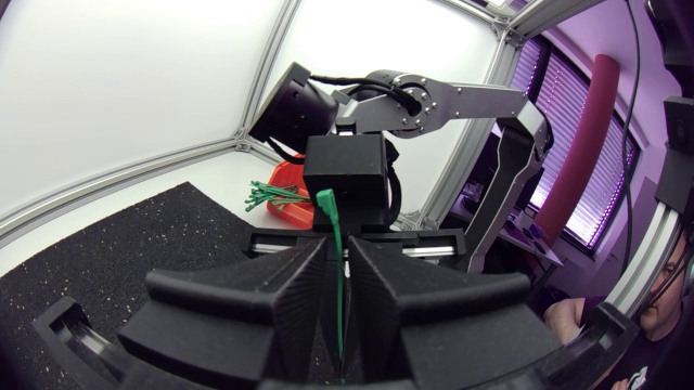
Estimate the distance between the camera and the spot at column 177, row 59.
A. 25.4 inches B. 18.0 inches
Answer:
B. 18.0 inches
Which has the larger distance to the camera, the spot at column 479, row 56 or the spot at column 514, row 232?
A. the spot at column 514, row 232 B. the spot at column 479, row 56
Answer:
A. the spot at column 514, row 232
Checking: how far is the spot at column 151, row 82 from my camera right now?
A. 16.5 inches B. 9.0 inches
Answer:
A. 16.5 inches
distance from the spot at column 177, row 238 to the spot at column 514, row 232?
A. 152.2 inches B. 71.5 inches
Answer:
B. 71.5 inches
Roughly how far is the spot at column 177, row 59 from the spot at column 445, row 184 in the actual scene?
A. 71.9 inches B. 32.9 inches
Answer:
B. 32.9 inches
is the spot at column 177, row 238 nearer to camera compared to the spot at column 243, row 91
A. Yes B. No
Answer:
A. Yes
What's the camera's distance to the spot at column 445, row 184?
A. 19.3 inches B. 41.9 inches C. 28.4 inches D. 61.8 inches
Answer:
C. 28.4 inches
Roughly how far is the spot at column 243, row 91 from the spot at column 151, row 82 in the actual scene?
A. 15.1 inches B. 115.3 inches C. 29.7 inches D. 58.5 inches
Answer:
A. 15.1 inches
